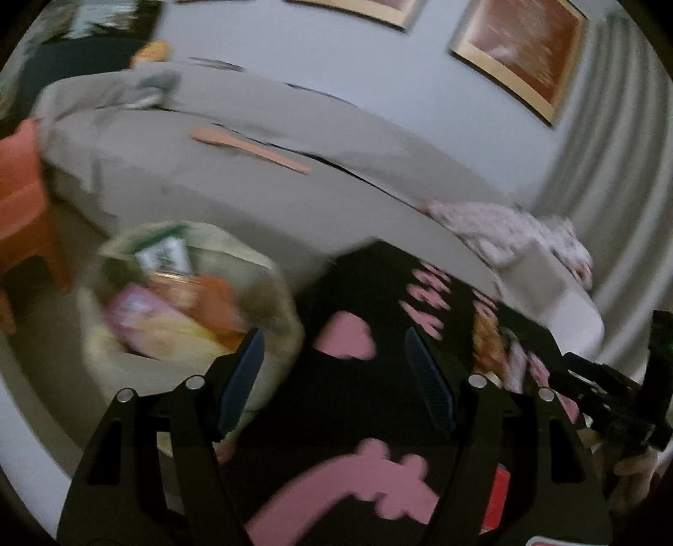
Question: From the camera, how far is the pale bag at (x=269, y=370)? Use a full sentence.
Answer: The pale bag at (x=269, y=370) is at a depth of 22 cm.

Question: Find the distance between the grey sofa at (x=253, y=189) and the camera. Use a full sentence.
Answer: The grey sofa at (x=253, y=189) sits 60 cm from the camera.

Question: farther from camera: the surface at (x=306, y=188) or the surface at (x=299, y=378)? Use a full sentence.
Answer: Out of the surface at (x=306, y=188) and the surface at (x=299, y=378), the one further from the camera is the surface at (x=306, y=188).

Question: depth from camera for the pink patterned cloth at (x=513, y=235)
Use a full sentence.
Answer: The pink patterned cloth at (x=513, y=235) sits 76 cm from the camera.

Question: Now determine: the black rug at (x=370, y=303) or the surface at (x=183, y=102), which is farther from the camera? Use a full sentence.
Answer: Of the black rug at (x=370, y=303) and the surface at (x=183, y=102), the one with the larger depth is the surface at (x=183, y=102).

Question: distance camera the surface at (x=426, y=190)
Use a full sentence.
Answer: The camera sees the surface at (x=426, y=190) at a depth of 98 cm.

